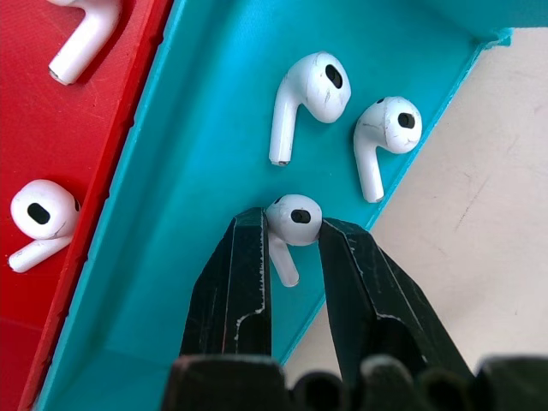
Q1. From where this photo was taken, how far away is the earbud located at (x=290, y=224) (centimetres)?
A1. 9.3 cm

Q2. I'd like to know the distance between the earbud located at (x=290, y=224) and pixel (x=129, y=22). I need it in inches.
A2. 2.7 in

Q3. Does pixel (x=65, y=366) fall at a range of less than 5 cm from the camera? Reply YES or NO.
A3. NO

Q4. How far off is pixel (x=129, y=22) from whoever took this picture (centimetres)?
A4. 8.6 cm

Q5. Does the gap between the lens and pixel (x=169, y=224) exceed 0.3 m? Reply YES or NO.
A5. NO

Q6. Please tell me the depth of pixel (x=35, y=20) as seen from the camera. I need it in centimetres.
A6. 8.6 cm

